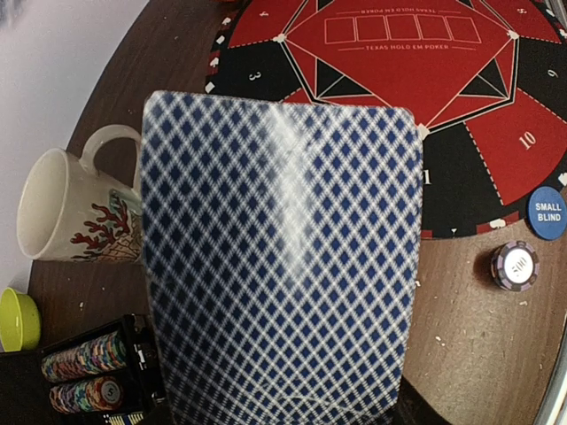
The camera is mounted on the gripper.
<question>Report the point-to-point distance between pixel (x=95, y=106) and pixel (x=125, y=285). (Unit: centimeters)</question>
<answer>about 31.3 cm</answer>
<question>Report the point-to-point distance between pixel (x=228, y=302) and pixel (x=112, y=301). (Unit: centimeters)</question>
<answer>about 33.0 cm</answer>
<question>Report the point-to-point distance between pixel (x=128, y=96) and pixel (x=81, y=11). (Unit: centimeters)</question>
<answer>about 21.4 cm</answer>
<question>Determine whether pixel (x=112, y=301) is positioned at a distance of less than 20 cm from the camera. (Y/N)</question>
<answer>N</answer>
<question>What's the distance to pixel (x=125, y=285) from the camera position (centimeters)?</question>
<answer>about 30.2 cm</answer>
